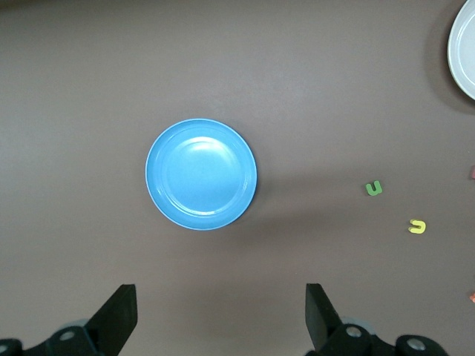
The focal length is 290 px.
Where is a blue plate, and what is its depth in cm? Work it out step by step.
Location: (202, 175)
Edges: (145, 174), (257, 174)
Size in pixels = 257 − 145 = 112 px
Physical size ≈ 20.2 cm
Distance = focal length × physical size / size in pixels = 290 × 20.2 / 112 = 52.3 cm
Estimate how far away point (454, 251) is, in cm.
51.0
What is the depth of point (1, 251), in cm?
59.7
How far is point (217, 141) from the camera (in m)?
0.510
